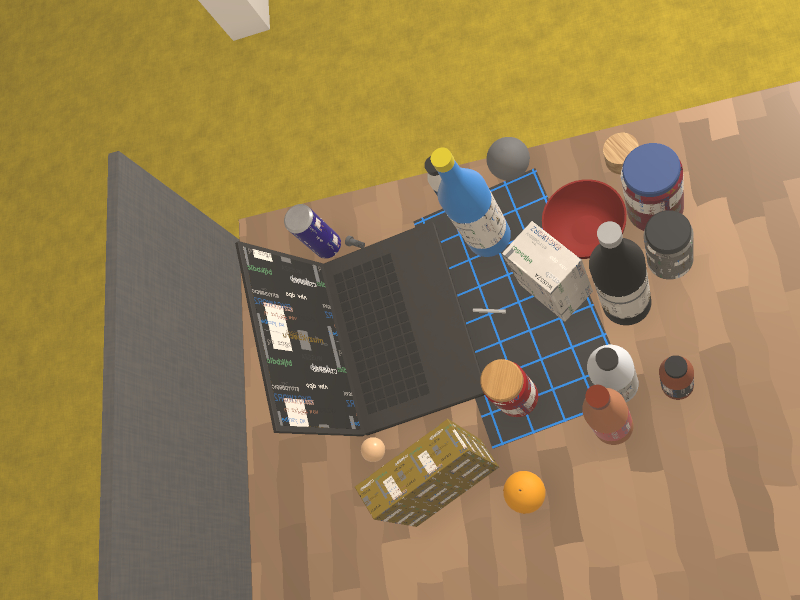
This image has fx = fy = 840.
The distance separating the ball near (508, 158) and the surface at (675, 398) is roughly 0.47 metres.
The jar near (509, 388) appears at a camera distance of 1.21 metres.
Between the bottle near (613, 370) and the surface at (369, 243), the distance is 0.53 metres.
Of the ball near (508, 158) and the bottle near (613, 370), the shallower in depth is the bottle.
